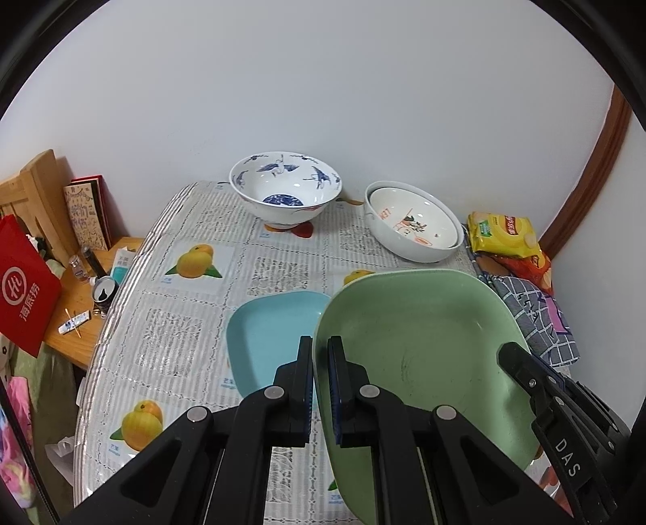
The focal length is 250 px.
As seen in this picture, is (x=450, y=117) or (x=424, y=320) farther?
(x=450, y=117)

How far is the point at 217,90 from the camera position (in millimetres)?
325

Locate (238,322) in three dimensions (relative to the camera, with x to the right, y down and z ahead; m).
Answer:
(-0.091, 0.046, 0.270)

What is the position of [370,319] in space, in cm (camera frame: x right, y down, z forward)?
(3.0, 2.3, 14.6)

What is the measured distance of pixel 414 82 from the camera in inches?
12.21

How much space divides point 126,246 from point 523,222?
0.969 m

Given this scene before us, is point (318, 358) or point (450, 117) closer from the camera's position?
point (318, 358)

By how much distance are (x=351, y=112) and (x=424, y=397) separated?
0.444 m

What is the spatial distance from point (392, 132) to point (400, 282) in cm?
38.6

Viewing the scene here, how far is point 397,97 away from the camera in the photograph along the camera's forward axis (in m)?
0.339

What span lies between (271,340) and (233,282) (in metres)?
0.102

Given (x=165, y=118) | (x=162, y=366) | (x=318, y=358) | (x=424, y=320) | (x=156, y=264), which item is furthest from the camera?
(x=165, y=118)

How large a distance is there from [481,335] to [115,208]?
0.792 metres

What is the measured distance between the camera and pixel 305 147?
425 mm

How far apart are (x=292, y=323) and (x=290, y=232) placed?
0.176 meters

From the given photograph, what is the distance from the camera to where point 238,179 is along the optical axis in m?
0.368

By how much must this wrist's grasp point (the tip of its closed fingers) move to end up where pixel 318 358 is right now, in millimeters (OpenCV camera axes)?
(0, 2, -17)

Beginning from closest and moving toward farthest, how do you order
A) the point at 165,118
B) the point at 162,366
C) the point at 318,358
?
the point at 318,358 < the point at 162,366 < the point at 165,118

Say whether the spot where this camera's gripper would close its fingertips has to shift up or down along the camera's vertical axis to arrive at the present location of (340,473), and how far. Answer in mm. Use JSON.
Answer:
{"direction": "down", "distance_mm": 57}

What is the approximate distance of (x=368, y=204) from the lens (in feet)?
1.251

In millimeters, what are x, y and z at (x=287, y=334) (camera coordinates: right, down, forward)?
(-37, 62, 287)

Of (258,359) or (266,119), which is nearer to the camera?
(258,359)

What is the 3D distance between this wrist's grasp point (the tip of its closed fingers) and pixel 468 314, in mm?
110

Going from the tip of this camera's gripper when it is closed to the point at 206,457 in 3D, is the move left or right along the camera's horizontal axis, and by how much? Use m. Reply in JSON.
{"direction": "left", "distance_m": 0.033}

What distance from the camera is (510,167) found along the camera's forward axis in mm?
404

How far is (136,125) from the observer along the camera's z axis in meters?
0.343

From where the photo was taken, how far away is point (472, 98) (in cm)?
30.9
